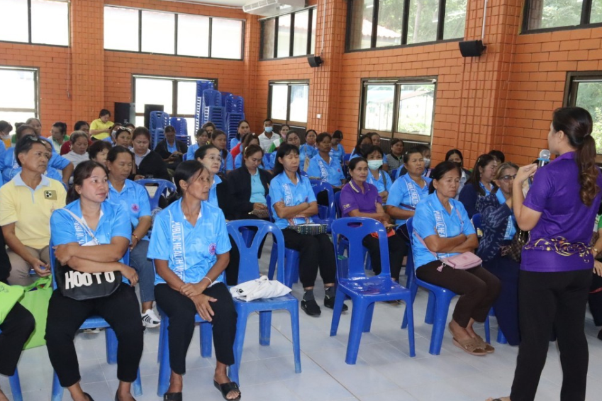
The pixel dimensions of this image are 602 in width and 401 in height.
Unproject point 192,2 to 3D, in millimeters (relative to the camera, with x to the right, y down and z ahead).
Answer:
(-2471, -4530, 12299)

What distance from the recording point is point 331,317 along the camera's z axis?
149 inches

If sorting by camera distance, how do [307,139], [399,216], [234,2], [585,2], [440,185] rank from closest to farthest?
1. [440,185]
2. [399,216]
3. [585,2]
4. [307,139]
5. [234,2]

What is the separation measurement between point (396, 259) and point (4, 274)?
2629mm

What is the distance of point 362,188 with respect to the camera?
14.2 ft

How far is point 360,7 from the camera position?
9676 millimetres

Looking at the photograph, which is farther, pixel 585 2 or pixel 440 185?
pixel 585 2

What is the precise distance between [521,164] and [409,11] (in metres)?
3.19

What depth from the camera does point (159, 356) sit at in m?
2.67

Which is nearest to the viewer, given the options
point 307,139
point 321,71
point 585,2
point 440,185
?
point 440,185

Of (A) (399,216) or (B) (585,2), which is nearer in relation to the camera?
(A) (399,216)

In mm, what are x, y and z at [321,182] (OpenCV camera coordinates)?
(204, -182, 5532)

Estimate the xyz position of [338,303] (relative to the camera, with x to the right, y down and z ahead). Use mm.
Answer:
(237, 652, 3423)

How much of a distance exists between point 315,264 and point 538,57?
4463mm

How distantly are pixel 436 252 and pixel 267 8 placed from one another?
29.1 ft

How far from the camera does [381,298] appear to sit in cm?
315

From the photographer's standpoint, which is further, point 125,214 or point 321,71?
point 321,71

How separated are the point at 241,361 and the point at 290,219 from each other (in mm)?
1311

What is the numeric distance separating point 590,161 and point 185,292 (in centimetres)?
188

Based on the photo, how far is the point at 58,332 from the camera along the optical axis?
2308 mm

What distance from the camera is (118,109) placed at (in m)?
11.5

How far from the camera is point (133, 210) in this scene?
3448mm

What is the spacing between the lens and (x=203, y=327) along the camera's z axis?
3071 millimetres
